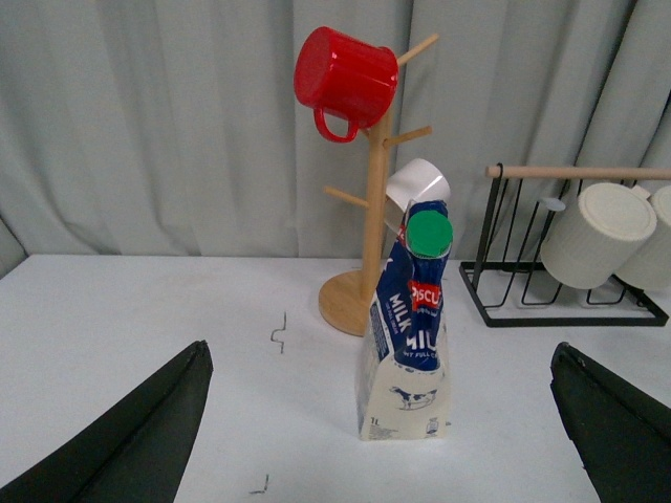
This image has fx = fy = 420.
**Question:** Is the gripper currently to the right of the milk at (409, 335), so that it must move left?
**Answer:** No.

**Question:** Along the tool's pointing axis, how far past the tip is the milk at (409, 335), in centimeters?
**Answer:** 12.3 centimeters.

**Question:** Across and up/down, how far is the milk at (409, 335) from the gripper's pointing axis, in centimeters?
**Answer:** 3.7 centimeters right, 10.2 centimeters down.

